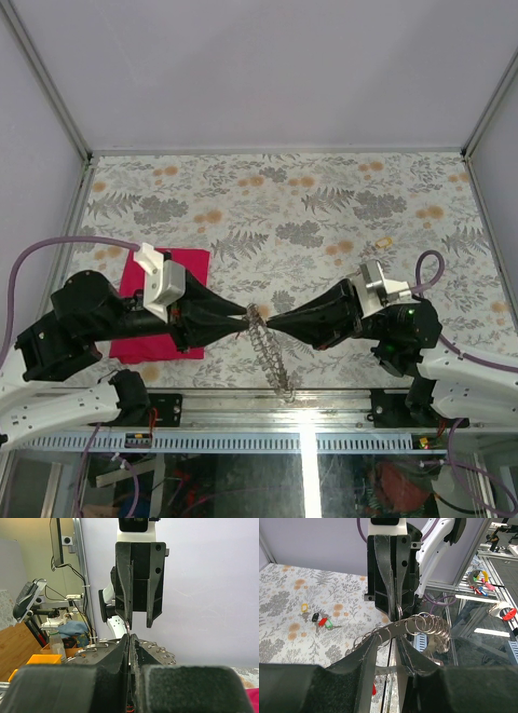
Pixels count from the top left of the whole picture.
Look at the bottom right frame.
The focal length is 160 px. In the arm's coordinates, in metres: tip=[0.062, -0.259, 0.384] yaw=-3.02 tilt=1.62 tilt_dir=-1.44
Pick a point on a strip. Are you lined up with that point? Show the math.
Strip: at (428, 626)
Where the gripper would land, going straight down: (384, 641)
Error right in the picture: about 0.045 m
Error up in the picture: about 0.019 m
Picture right, in the arm's axes = (cos(yaw), sin(yaw)) = (cos(-3.02), sin(-3.02)) = (-0.993, -0.121)
Picture up, in the arm's axes = (-sin(yaw), cos(yaw)) = (0.121, -0.993)
Move = error right * picture right + error up * picture up = 0.045 * (-0.993, -0.121) + 0.019 * (0.121, -0.993) = (-0.042, -0.024) m
New position = tip + move = (0.062, -0.259) + (-0.042, -0.024) = (0.020, -0.283) m
Distance to move = sqrt((-0.042)^2 + (-0.024)^2) = 0.048 m
Lined up (within 0.02 m)? 0.048 >= 0.02, so no
